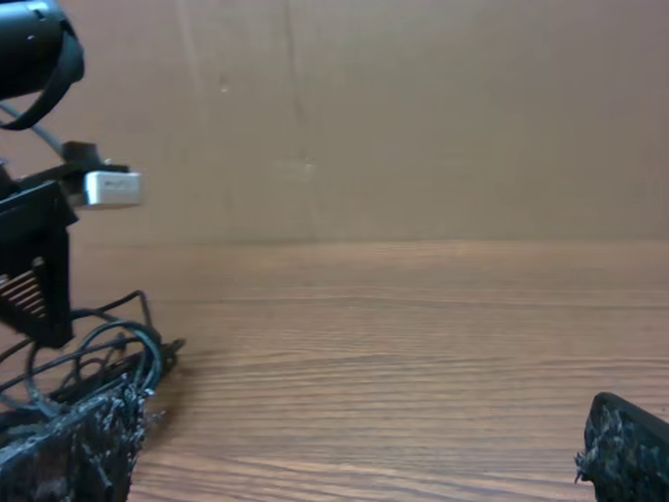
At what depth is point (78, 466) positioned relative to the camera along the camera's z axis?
78mm

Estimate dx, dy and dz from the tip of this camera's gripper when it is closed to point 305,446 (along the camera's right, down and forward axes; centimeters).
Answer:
(-2.7, 10.6, 23.3)

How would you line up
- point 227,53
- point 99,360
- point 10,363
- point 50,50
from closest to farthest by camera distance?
point 50,50 → point 99,360 → point 10,363 → point 227,53

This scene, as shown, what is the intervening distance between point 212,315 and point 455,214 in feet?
1.106

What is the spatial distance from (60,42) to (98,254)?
1.602ft

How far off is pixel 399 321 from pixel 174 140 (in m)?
0.413

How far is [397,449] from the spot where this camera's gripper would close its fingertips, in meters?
0.245

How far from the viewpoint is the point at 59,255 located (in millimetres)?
297

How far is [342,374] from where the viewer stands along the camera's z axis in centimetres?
39.4

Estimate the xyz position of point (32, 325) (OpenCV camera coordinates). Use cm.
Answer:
(-18.9, 4.7, 29.7)

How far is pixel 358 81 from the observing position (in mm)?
567

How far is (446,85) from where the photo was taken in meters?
0.546

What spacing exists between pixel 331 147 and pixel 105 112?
322mm

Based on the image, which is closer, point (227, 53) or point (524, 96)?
point (524, 96)

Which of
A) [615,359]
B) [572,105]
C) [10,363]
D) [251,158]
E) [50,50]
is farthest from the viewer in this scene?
[251,158]

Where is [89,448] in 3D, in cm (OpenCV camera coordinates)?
(-4.2, 3.4, 8.1)

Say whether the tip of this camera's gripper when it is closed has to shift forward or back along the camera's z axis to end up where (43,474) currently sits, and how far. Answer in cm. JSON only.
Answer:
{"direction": "back", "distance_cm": 2.4}

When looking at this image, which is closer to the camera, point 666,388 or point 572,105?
point 666,388

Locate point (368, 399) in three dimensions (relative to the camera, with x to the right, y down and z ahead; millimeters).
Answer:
(28, 119, 361)

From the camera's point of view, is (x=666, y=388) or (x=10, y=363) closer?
(x=666, y=388)

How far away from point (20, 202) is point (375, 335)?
0.978ft

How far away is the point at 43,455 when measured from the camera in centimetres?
7.0

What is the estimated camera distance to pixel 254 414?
0.364 m

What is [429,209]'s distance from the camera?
61.2cm

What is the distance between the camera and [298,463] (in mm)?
314

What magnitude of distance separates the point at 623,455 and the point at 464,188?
0.540 m

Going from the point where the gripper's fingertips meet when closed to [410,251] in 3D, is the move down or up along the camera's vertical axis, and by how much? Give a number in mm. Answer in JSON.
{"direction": "up", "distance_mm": 34}
